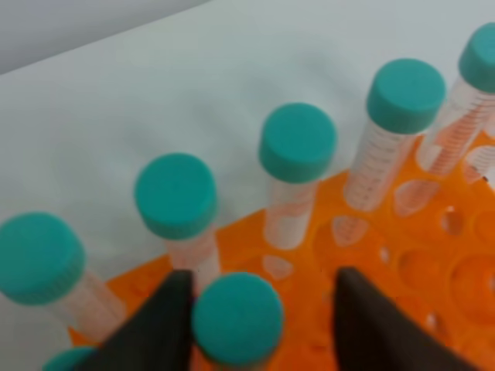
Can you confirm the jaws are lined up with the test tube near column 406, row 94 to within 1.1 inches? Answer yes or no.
No
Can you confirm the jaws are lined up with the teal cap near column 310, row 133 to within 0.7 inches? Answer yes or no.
No
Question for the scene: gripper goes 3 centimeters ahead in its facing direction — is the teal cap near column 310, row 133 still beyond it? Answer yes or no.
Yes
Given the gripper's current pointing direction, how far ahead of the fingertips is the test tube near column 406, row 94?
6.3 centimeters
